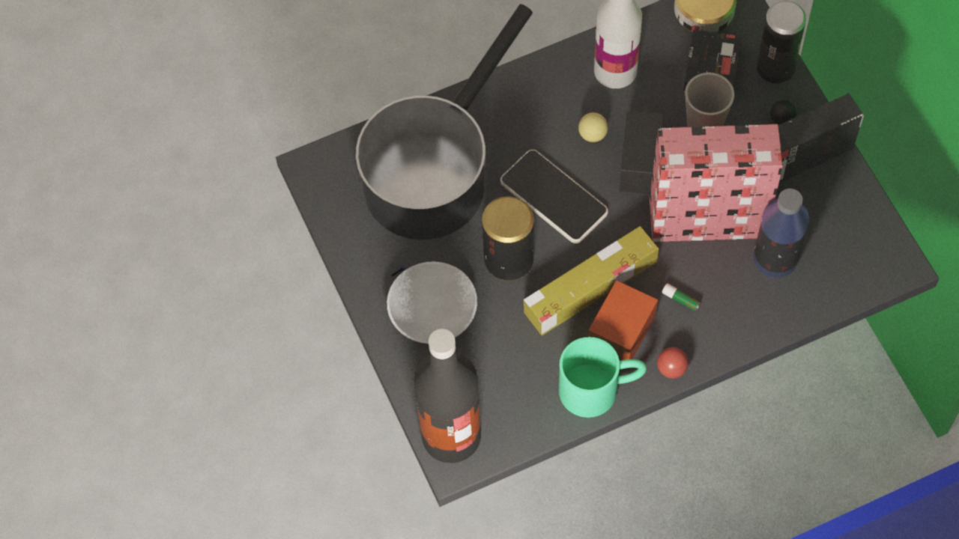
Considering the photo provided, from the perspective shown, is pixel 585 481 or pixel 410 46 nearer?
pixel 585 481

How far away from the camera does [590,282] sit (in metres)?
2.571

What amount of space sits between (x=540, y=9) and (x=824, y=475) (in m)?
1.025

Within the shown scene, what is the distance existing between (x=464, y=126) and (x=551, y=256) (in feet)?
0.692

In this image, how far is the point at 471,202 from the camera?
2621 millimetres

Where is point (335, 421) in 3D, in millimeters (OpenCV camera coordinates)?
(-242, 255, 3330)

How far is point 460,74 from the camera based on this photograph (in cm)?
361.8

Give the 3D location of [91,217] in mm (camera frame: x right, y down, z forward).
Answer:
(-686, -92, 3508)

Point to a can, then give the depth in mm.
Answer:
(781, 42), 2643 mm

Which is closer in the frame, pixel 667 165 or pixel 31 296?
pixel 667 165

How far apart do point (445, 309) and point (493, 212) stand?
0.157 metres

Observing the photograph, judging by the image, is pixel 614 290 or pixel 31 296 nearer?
pixel 614 290

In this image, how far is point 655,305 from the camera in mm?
2549

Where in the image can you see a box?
(713, 181)

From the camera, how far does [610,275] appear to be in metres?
2.575

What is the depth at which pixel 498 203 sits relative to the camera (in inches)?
99.81

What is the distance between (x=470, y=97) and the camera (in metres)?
2.635

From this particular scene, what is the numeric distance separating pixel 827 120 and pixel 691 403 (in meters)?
0.840

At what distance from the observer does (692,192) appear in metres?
2.515
